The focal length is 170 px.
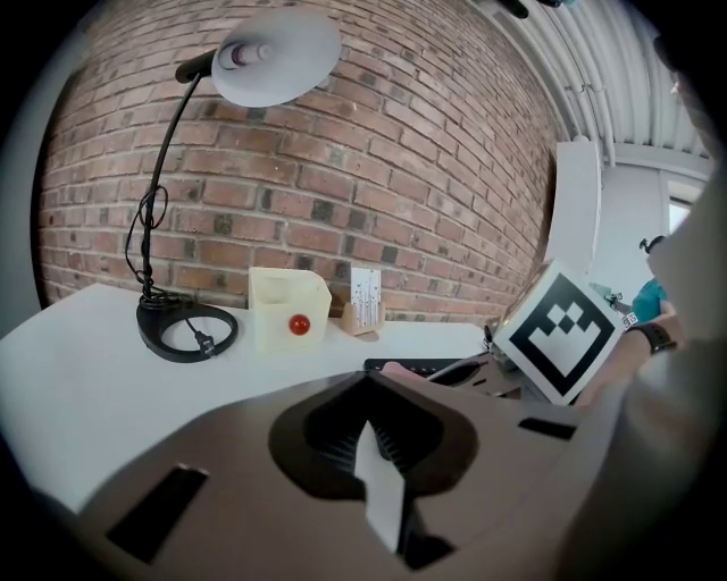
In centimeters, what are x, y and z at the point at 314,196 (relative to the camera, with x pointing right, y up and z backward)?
(-9.8, 18.6, -31.0)

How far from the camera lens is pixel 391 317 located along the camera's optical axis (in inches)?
18.83

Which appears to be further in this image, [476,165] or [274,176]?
[476,165]

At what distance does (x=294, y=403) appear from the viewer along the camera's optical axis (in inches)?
2.56

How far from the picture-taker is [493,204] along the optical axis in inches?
19.24

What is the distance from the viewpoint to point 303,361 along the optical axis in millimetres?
234

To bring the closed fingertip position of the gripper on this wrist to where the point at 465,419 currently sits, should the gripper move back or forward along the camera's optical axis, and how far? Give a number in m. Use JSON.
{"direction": "back", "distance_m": 0.059}

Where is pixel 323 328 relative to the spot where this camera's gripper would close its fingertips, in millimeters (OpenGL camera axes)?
(-76, -12, -171)

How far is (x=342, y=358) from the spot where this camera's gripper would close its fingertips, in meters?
0.171

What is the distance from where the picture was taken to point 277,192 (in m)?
0.282

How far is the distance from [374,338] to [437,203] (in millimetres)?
384

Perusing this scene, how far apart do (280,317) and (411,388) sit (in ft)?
0.637

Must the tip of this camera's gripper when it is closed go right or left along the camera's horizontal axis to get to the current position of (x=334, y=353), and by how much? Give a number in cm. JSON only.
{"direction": "left", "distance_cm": 5.6}

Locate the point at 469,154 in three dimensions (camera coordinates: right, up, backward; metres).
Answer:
(0.322, 0.412, -0.390)

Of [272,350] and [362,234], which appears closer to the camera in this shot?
[272,350]

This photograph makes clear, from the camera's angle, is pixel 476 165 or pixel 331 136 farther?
pixel 476 165

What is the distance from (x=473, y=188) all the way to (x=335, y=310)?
549mm

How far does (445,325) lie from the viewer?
523 millimetres

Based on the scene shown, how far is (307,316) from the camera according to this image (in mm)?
246

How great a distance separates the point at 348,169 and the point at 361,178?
3.5 centimetres

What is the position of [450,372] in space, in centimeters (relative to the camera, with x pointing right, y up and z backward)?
(9.3, -8.9, -16.2)

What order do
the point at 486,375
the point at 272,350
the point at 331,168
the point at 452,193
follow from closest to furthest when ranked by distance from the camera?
the point at 486,375 → the point at 272,350 → the point at 331,168 → the point at 452,193

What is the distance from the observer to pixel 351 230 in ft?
1.184

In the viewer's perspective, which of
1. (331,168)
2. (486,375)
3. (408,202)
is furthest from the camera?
(408,202)

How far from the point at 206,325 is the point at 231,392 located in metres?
0.160

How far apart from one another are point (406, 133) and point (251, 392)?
563 millimetres

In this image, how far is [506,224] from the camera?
546mm
